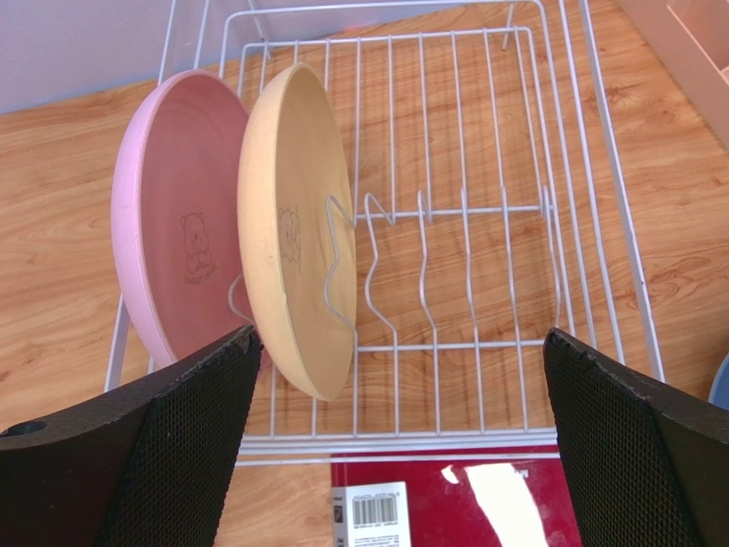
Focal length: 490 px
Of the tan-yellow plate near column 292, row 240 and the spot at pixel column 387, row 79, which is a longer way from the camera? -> the spot at pixel column 387, row 79
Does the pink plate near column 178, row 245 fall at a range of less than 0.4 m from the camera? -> yes
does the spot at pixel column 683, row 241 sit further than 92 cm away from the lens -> no
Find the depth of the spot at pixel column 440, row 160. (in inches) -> 17.4 in
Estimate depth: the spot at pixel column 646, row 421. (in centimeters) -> 8.2 cm
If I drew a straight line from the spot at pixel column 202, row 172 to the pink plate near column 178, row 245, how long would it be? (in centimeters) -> 5.4 cm
